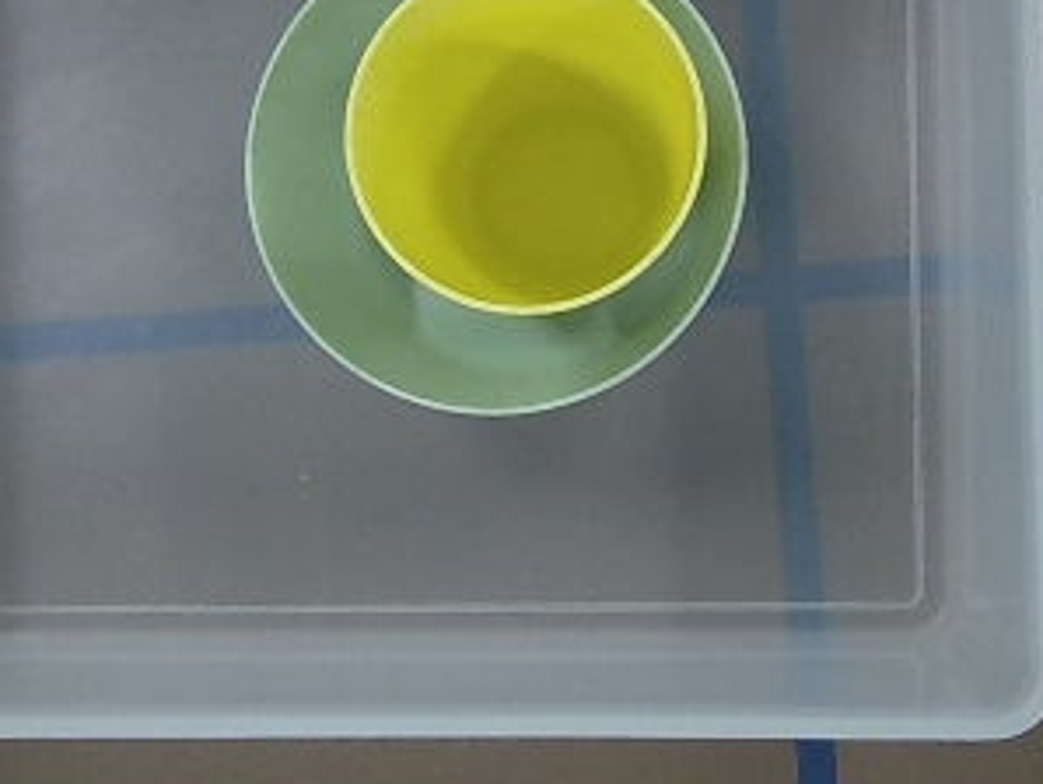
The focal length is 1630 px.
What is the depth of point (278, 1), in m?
0.433
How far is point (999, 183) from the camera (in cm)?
34.7
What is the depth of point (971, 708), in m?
0.325
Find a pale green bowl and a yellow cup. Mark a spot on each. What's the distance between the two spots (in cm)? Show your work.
Pale green bowl: pixel (442, 355), depth ≈ 39.6 cm
Yellow cup: pixel (523, 103), depth ≈ 41.2 cm
Gap in the image plane ≈ 6.7 cm
Depth gap = 41.2 - 39.6 = 1.6 cm
Total distance = sqrt(gap in the image plane^2 + depth gap^2) = sqrt(6.7^2 + 1.6^2) = 6.9 cm
